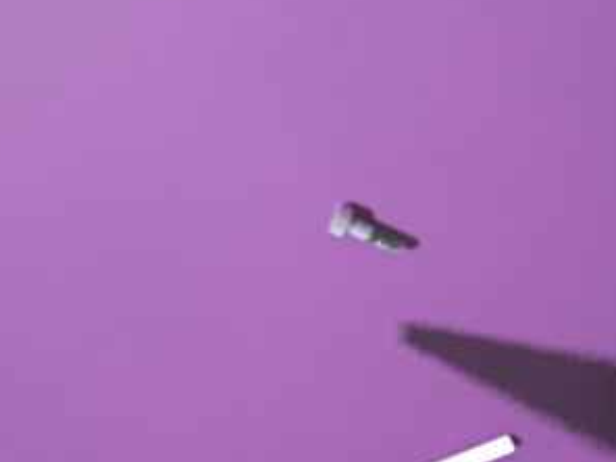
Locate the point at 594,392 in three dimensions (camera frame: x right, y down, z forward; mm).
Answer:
(99, 56, 228)

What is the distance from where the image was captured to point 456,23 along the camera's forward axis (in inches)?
6.89

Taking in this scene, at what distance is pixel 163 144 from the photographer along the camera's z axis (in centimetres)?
20.0

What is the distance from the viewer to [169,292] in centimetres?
22.5

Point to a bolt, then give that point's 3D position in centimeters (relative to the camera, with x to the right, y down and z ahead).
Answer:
(361, 229), at (1.6, 0.0, 19.9)

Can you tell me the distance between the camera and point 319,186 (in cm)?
20.2

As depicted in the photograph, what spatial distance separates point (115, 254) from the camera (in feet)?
0.723

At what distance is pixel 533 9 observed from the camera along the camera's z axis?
171mm

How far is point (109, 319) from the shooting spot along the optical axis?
0.764 ft

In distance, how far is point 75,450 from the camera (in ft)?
0.864
